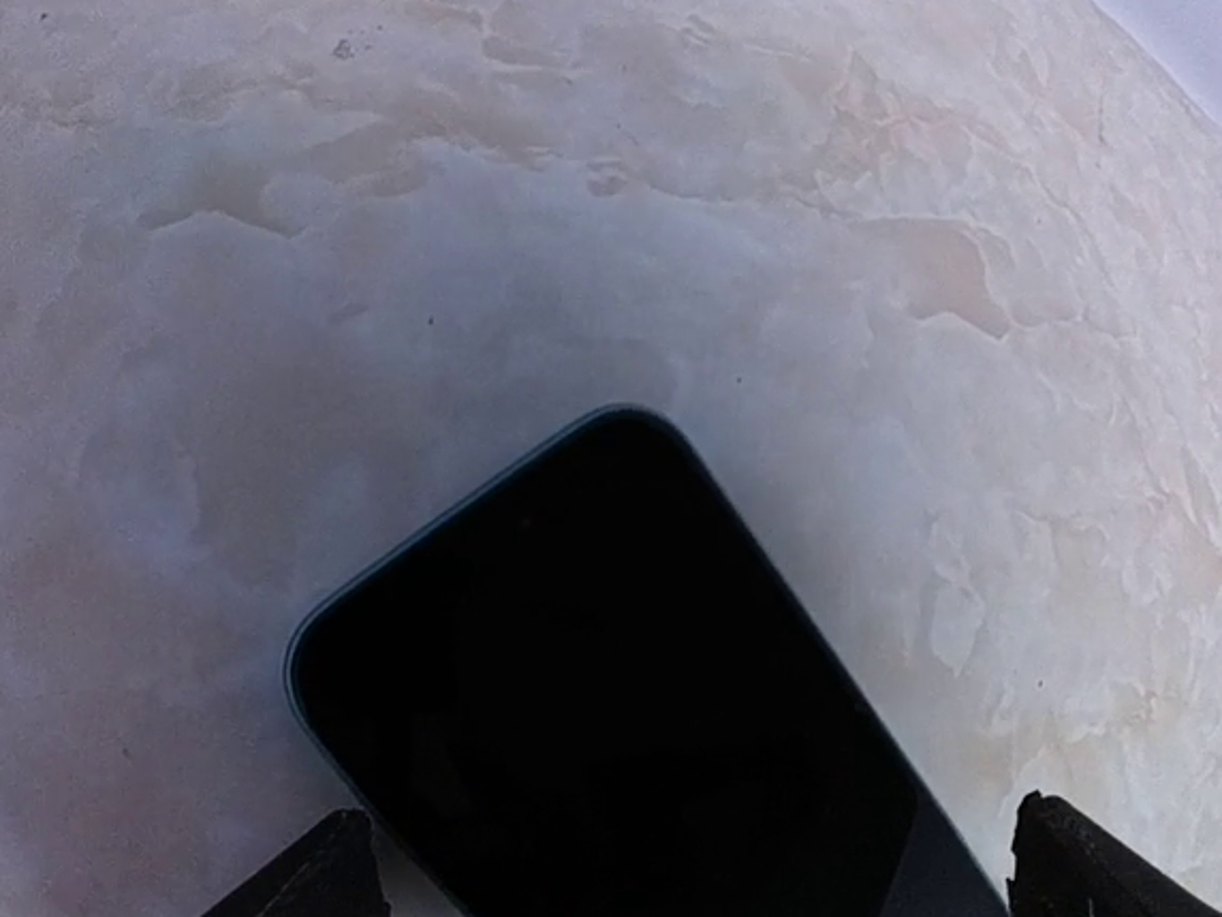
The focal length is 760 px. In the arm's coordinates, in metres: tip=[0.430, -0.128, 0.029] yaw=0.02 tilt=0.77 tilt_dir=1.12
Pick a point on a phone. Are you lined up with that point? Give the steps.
Phone: at (577, 693)
Going straight down, the gripper lands at: (654, 831)
Gap right in the picture ≈ -0.012 m
Gap up in the picture ≈ 0.022 m
Picture right, in the arm's axes = (cos(yaw), sin(yaw)) = (cos(0.02), sin(0.02)) = (1.000, 0.020)
Picture up, in the arm's axes = (-sin(yaw), cos(yaw)) = (-0.020, 1.000)
Move = gap right × picture right + gap up × picture up = -0.012 × (1.000, 0.020) + 0.022 × (-0.020, 1.000) = (-0.012, 0.022) m
Target = tip + move = (0.430, -0.128) + (-0.012, 0.022) = (0.418, -0.106) m
Length of the move = √((-0.012)² + 0.022²) = 0.025 m
Lined up (within 0.02 m)? 0.025 ≥ 0.02, so no
